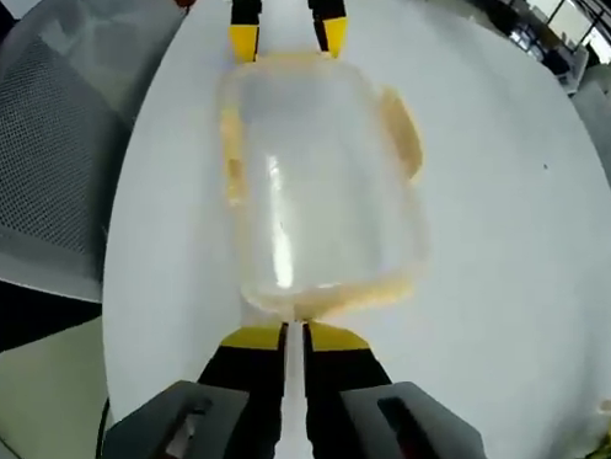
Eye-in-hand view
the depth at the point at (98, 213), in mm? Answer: About 194 mm
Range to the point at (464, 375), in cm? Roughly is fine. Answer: About 19 cm
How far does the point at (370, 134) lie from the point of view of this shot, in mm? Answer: About 244 mm
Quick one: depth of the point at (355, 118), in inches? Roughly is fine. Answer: About 10 in
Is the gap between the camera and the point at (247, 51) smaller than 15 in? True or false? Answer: True
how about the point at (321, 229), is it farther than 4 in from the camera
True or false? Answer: True
